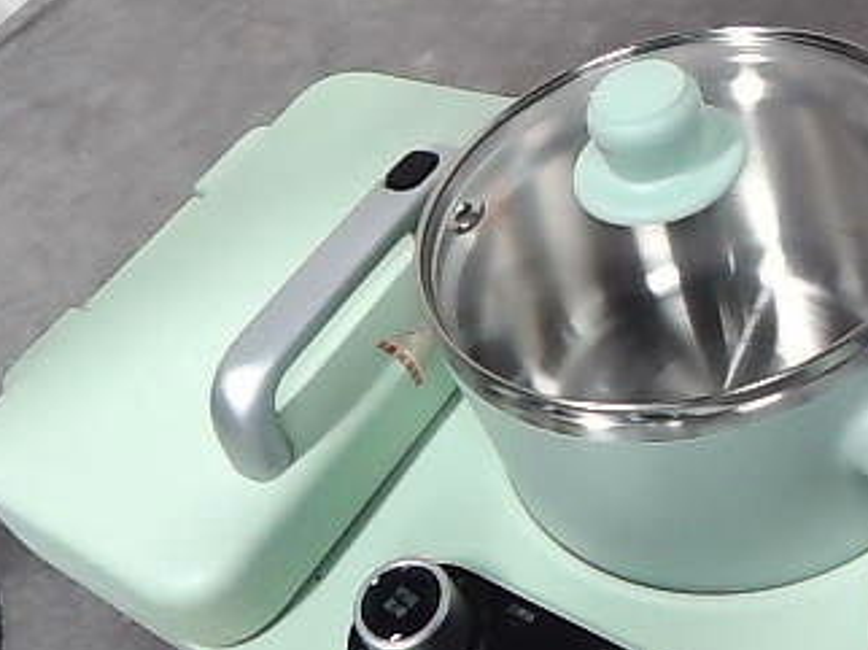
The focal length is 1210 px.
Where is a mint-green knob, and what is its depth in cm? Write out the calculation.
Location: (664, 155)
Opposite edges: (646, 222), (680, 69)
Size in pixels = √((680 − 646)² + (222 − 69)²) = 157 px
True size ≈ 4.1 cm
Distance from the camera = focal length × true size / size in pixels = 1210 × 4.1 / 157 = 31.6 cm
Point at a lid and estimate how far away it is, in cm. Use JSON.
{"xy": [699, 227], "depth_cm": 32.7}
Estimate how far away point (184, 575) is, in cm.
39.9
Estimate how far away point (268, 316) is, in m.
0.409
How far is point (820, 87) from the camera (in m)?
0.362
